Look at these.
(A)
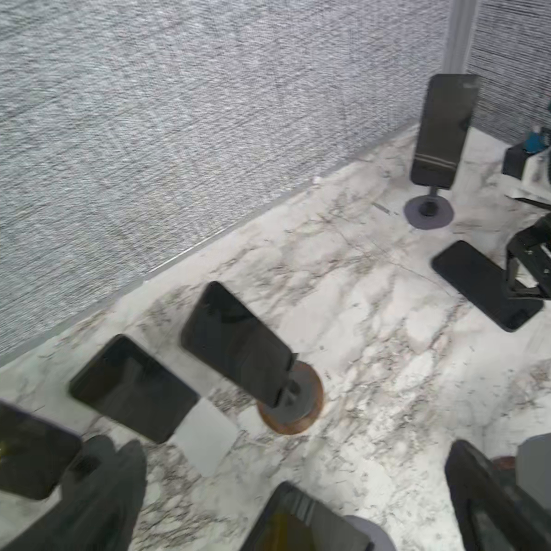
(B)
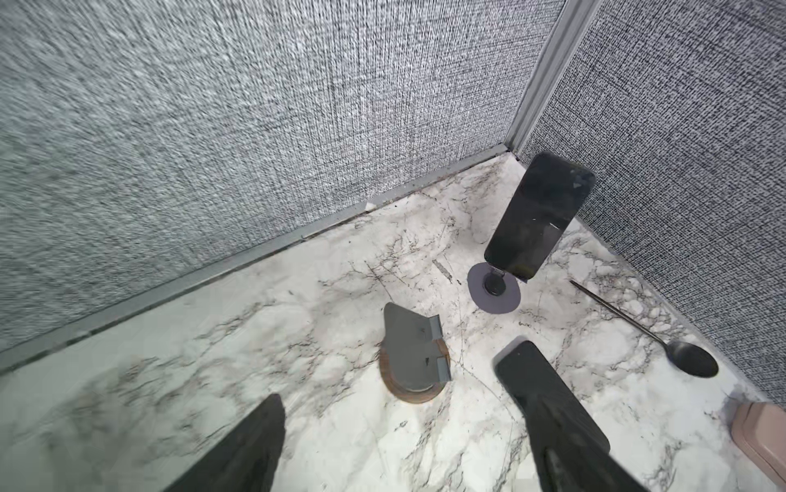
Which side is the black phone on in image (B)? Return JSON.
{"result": "right"}
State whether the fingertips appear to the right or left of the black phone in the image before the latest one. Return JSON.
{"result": "right"}
